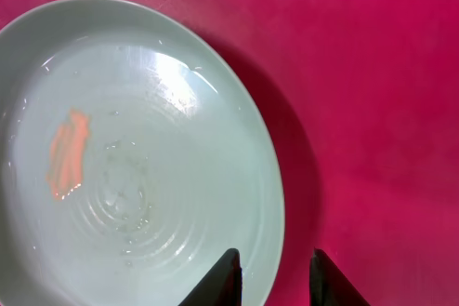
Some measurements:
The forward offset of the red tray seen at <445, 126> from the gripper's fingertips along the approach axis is 1.9 inches.
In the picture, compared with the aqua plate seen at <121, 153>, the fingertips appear lower.
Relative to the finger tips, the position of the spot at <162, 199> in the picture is higher.
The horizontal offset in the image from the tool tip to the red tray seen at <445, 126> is 2.8 inches to the right.
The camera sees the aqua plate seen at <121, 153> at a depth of 6.2 inches.
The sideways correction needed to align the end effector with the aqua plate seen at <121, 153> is 3.2 inches to the left.
